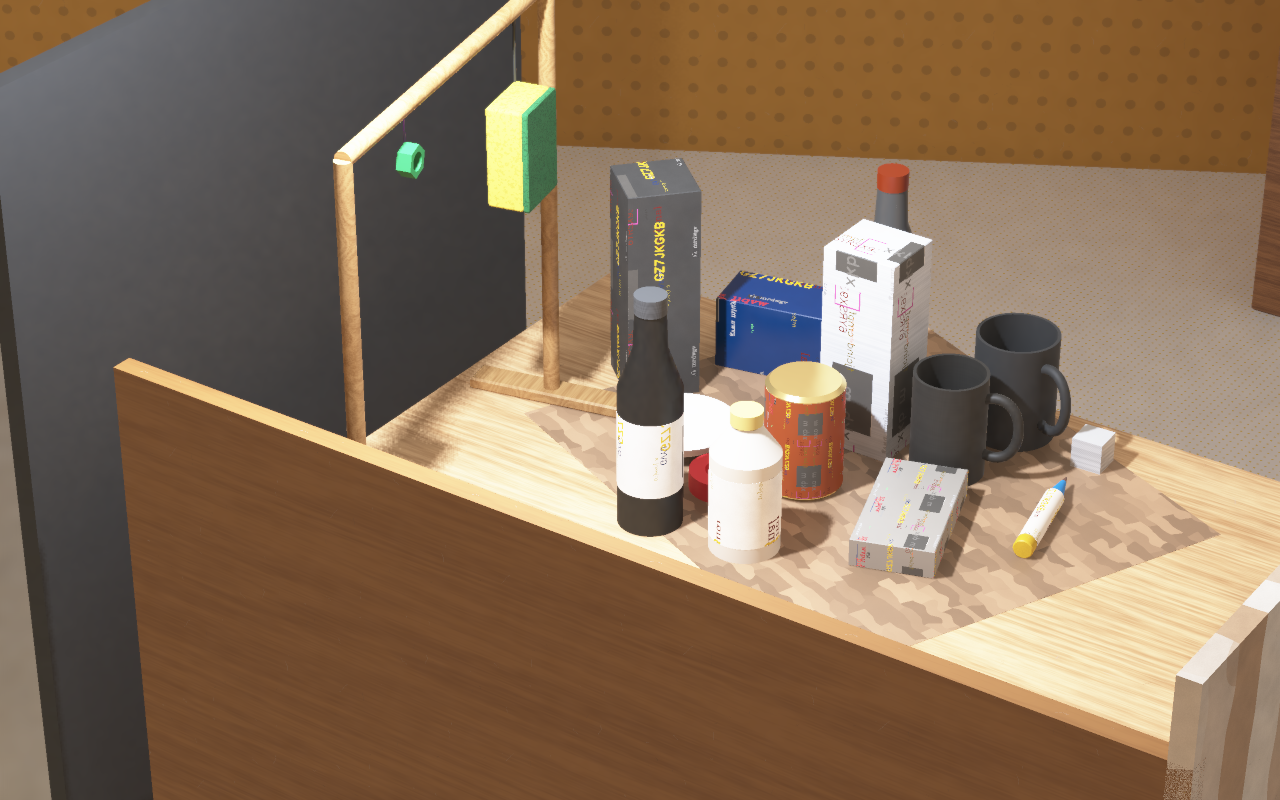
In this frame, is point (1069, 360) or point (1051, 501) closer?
point (1051, 501)

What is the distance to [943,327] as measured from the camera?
16.924ft

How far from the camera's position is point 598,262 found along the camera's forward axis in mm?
5350

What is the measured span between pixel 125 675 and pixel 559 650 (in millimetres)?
657

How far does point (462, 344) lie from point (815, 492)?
0.573 meters

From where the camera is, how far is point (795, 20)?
18.289 feet

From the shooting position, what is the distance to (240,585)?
2760 mm

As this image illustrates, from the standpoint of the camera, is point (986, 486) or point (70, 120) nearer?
point (70, 120)

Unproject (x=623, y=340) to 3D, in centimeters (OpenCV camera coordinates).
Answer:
(-1.6, -5.7, 310.8)

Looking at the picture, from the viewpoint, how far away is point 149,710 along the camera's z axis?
2.908 metres

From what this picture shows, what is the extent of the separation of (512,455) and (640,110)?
2714mm

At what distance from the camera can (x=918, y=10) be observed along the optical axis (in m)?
5.545

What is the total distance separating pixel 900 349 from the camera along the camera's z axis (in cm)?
297.6

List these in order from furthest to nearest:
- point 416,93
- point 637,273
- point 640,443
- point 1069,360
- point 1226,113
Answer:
point 1226,113 → point 1069,360 → point 637,273 → point 640,443 → point 416,93

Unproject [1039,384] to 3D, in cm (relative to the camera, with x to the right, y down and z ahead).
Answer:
(37.1, -1.4, 300.7)

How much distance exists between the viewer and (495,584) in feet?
8.449

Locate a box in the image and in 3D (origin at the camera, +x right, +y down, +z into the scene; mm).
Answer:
[656,256], at (16, -135, 3049)

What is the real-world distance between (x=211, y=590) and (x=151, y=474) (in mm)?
113
